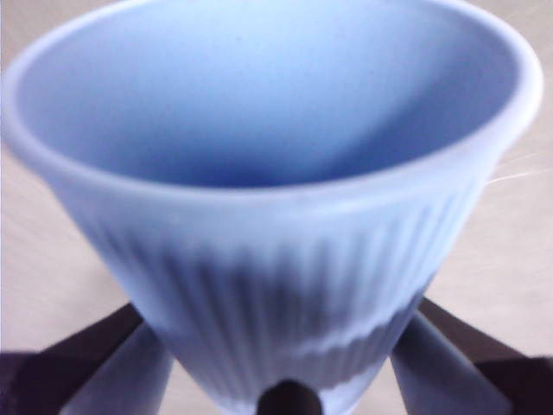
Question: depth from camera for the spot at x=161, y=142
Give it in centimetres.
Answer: 10.5cm.

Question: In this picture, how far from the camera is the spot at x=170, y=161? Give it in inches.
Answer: 4.3in.

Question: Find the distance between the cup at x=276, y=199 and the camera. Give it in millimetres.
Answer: 53mm.

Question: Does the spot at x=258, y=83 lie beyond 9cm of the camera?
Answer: Yes.

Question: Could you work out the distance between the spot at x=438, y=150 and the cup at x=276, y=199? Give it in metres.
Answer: 0.057m.

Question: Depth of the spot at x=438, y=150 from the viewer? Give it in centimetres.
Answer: 9.4cm.

